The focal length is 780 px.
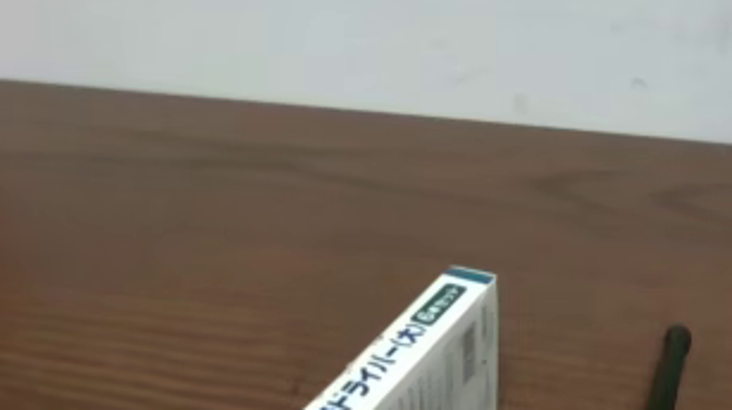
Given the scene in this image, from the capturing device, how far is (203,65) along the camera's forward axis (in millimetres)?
667

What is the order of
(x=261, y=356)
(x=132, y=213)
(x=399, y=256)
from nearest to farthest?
(x=261, y=356) → (x=399, y=256) → (x=132, y=213)

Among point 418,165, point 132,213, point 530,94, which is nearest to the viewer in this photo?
point 132,213

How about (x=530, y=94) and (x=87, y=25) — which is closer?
(x=530, y=94)

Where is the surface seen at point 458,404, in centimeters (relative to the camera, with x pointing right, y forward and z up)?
(3.6, 29.3, -7.7)

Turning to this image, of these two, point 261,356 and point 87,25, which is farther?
point 87,25

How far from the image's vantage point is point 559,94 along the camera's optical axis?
58.7cm

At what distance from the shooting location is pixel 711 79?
546 millimetres

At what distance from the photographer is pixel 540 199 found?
50.9cm

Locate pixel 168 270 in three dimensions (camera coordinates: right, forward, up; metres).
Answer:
(-0.108, 0.456, -0.038)

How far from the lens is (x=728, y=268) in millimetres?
427

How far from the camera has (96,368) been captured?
1.267ft

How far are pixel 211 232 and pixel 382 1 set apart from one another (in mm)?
224

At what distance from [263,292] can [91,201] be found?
0.526 feet

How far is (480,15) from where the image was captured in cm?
57.6

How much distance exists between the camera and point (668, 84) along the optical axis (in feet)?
1.828

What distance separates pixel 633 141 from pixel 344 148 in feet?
0.726

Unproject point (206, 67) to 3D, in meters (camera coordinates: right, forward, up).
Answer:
(-0.126, 0.668, 0.110)

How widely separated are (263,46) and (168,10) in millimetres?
79

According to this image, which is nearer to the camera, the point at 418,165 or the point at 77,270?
the point at 77,270

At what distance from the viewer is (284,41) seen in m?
0.635

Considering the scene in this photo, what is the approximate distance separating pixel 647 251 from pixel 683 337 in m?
0.091

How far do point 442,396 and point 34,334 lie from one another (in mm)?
233
